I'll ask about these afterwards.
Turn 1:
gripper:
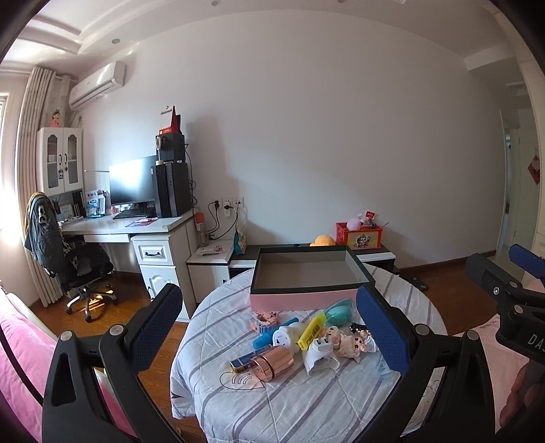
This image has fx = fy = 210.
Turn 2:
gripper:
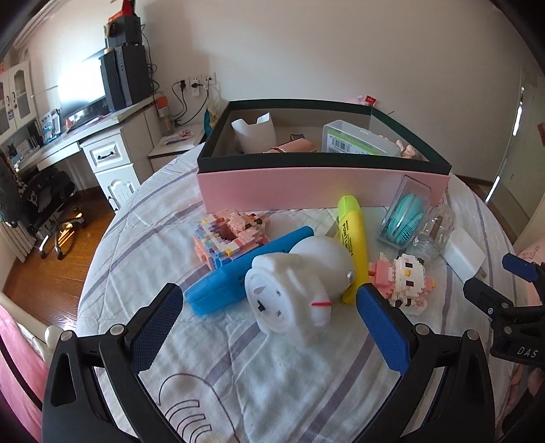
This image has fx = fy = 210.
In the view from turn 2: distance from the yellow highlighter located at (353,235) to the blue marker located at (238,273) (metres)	0.1
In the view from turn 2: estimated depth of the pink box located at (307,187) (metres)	0.2
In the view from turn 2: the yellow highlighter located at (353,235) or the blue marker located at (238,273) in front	blue marker
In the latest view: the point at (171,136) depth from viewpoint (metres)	1.1
